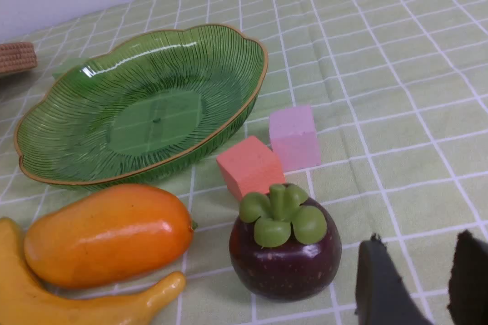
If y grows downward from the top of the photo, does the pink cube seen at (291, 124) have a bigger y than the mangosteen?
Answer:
no
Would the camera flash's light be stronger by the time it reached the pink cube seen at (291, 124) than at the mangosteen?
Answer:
no
